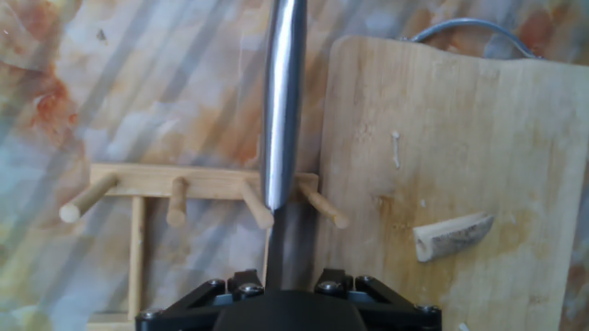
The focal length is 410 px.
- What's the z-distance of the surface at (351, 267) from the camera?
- 0.322 m
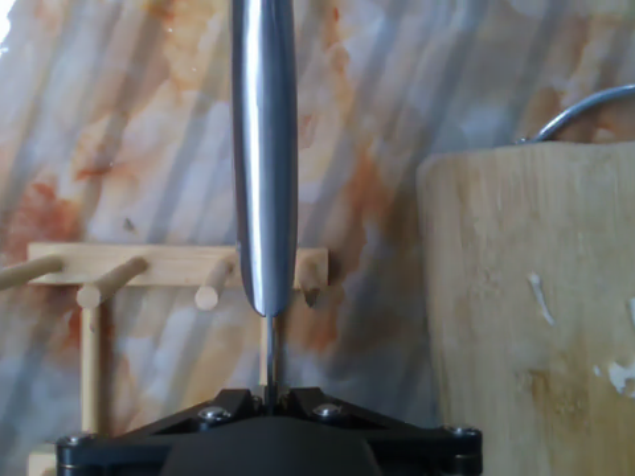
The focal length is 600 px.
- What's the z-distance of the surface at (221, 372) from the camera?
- 0.329 m
